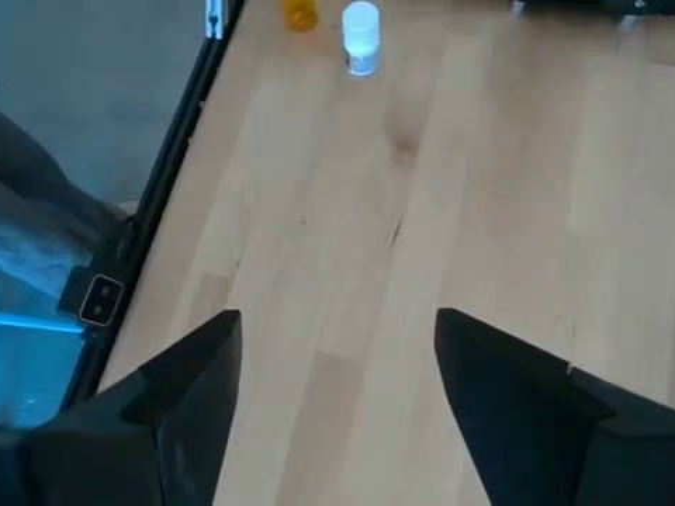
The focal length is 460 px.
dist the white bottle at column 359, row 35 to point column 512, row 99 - 16.5 centimetres
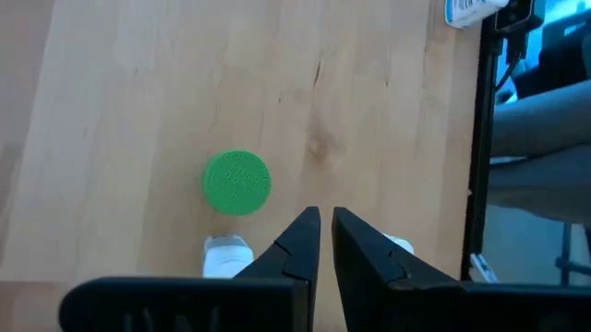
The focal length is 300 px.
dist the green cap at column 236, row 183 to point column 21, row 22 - 22.1 centimetres
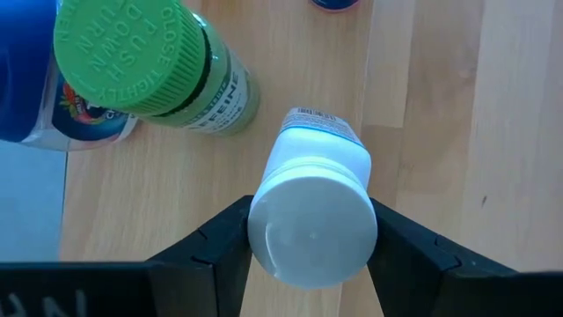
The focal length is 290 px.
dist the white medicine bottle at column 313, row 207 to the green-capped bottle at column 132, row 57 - 7.7 centimetres
